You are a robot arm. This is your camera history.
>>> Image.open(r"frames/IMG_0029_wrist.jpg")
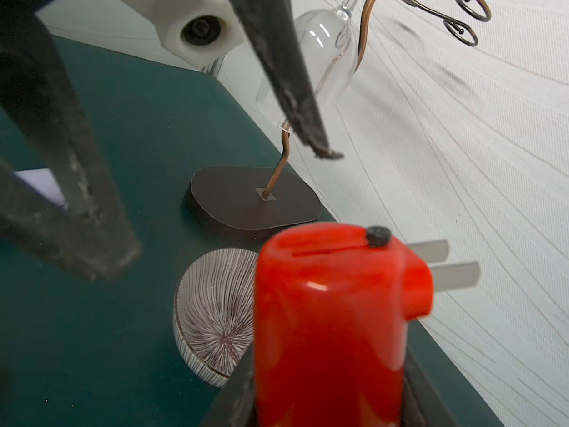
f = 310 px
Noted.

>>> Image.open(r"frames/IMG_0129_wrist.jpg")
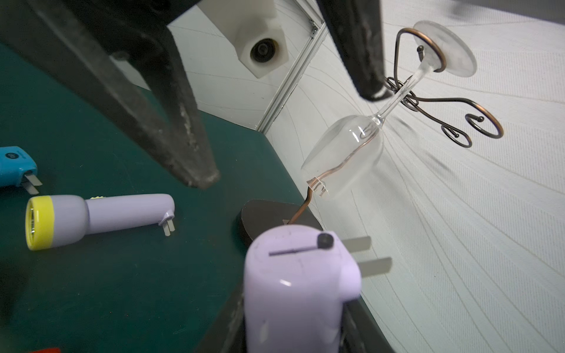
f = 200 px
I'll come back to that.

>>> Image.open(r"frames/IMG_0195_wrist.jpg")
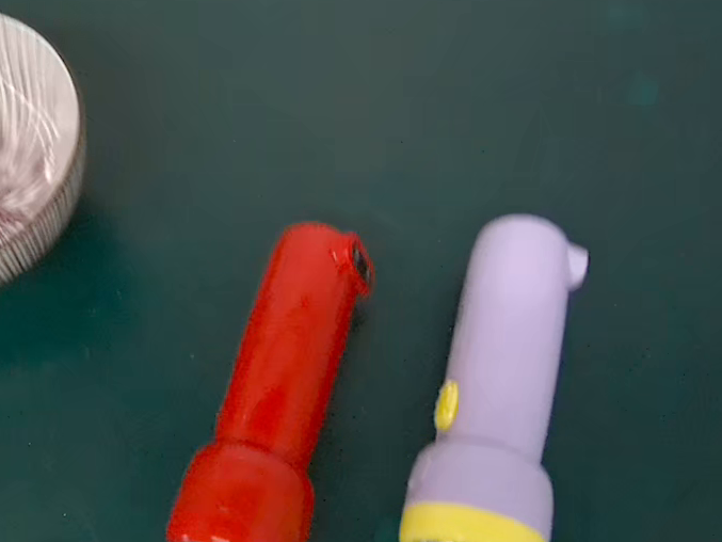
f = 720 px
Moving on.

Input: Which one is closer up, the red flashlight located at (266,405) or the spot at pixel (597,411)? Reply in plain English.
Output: The red flashlight located at (266,405) sits closer.
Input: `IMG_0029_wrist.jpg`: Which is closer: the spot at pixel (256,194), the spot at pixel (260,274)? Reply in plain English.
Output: The spot at pixel (260,274) is the nearer one.
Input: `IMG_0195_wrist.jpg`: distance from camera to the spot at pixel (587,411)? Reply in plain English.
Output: Looks like 29.5cm.
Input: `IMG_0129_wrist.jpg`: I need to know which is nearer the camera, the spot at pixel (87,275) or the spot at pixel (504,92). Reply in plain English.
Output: The closer one is the spot at pixel (87,275).
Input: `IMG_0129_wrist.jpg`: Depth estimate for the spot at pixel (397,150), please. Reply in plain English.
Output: Looks like 43.6cm.
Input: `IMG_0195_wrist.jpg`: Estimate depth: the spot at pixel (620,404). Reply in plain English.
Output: Maybe 29.8cm.
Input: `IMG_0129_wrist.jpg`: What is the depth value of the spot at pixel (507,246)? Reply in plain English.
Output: Somewhere near 31.2cm.
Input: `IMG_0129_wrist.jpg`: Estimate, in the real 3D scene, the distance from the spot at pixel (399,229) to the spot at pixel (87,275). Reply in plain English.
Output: About 48.7cm apart.
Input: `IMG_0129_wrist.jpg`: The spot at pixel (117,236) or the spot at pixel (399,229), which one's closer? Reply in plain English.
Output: the spot at pixel (117,236)
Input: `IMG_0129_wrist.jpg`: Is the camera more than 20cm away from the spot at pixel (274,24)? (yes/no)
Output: no
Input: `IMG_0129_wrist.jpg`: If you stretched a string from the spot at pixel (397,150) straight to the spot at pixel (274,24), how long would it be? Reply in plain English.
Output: 41.8cm
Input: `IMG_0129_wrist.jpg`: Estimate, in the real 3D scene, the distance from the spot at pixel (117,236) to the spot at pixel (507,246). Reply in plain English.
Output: Approximately 55.4cm.
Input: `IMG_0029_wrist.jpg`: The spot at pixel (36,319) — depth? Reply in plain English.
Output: About 25.4cm from the camera.
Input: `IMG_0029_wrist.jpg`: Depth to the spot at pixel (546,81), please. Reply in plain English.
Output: Approximately 32.3cm.
